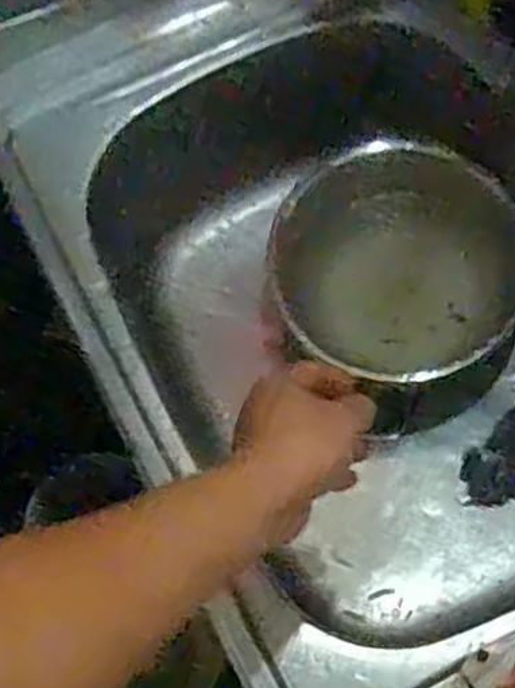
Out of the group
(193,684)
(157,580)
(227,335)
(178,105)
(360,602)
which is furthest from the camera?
(227,335)

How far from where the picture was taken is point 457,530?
0.80 meters

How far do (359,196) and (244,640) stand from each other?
0.45 m

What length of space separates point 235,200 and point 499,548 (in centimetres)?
44.2

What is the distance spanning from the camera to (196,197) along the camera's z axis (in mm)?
933

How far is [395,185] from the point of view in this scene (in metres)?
0.87

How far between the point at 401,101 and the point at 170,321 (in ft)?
1.05

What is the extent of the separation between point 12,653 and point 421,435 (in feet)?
1.79

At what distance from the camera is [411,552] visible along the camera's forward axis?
79.5 centimetres

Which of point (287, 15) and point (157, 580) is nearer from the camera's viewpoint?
point (157, 580)

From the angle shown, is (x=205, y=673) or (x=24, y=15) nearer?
(x=205, y=673)

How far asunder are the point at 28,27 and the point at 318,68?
0.27 m

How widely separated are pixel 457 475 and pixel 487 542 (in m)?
0.07

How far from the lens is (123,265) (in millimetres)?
912

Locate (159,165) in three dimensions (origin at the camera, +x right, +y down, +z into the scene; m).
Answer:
(-0.089, -0.161, 0.903)

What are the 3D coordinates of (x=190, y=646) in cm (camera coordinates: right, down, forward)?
(-4.7, 20.5, 58.2)

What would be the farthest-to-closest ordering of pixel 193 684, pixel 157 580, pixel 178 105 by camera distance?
pixel 178 105 → pixel 193 684 → pixel 157 580

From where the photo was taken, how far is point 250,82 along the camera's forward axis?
912 mm

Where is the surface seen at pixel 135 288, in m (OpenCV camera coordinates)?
(-0.118, -0.050, 0.926)

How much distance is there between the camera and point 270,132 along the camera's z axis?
93.8cm

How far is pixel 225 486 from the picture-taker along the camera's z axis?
1.455 ft

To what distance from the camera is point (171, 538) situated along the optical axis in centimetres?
42.7

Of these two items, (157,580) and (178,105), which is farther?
(178,105)
